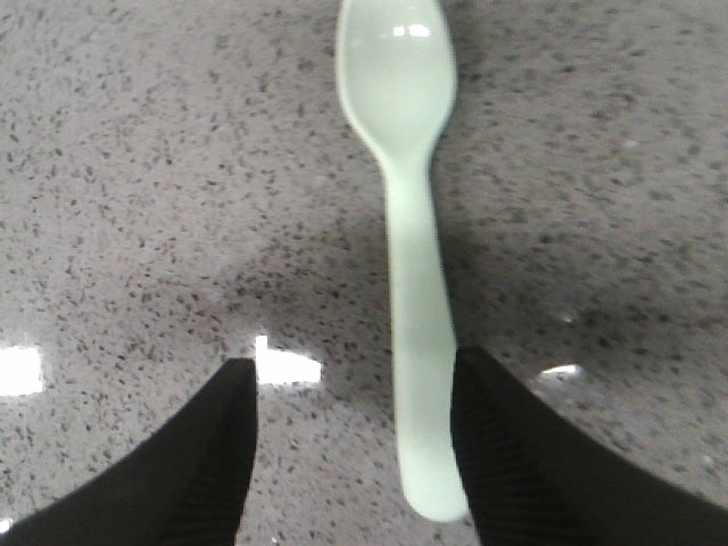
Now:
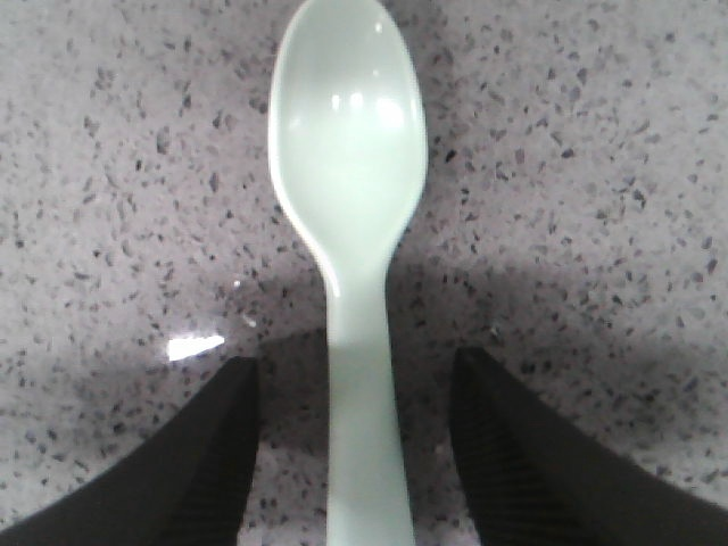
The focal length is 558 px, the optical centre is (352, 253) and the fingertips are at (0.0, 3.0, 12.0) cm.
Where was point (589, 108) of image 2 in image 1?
[583, 33]
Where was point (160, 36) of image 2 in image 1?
[260, 8]
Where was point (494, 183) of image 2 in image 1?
[510, 96]
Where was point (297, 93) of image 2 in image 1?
[357, 22]
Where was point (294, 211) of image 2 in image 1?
[356, 117]
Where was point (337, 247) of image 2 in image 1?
[390, 149]
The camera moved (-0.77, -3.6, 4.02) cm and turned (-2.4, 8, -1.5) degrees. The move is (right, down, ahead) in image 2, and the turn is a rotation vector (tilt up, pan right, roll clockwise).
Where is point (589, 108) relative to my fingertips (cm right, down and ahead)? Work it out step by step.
Same point in image 1: (583, 33)
Lens distortion: small
Corrected for the turn = (583, 33) rotated by (2.4, -8, 1.5) degrees = (505, 22)
Disparity in y = 22 − 108 = -86 px
Pixels from centre = 22 − 253 = -231 px
Depth = (focal length × move down − pixels from centre × move ahead) ÷ disparity = (558 × (-3.6) − (-231) × 4.02) ÷ (-86) = (-2008.8 − (-928.62)) ÷ (-86) = -1080.18 ÷ (-86) = 12.6 cm
Right of the camera = (x − centre x) × depth ÷ focal length = (589 − 352) × 12.6 ÷ 558 = 5.4 cm
Down from the camera = (y − centre y) × depth ÷ focal length = (108 − 253) × 12.6 ÷ 558 = -3.3 cm
Offset = (right, down, depth) − fingertips = (5.4, -3.3, 12.6) − (0.0, 3.0, 12.0) = (5.4, -6.3, 0.6) cm
Between the fingers? no
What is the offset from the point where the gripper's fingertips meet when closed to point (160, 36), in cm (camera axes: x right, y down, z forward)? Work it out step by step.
Same point in image 1: (260, 8)
Lens distortion: small
Corrected for the turn = (260, 8) rotated by (2.4, -8, 1.5) degrees = (182, -33)
Disparity in y = -33 − 36 = -69 px
Pixels from centre = -33 − 253 = -286 px
Depth = (focal length × move down − pixels from centre × move ahead) ÷ disparity = (558 × (-3.6) − (-286) × 4.02) ÷ (-69) = (-2008.8 − (-1149.72)) ÷ (-69) = -859.08 ÷ (-69) = 12.5 cm
Right of the camera = (x − centre x) × depth ÷ focal length = (160 − 352) × 12.5 ÷ 558 = -4.3 cm
Down from the camera = (y − centre y) × depth ÷ focal length = (36 − 253) × 12.5 ÷ 558 = -4.9 cm
Offset = (right, down, depth) − fingertips = (-4.3, -4.9, 12.5) − (0.0, 3.0, 12.0) = (-4.3, -7.9, 0.5) cm
Between the fingers? no
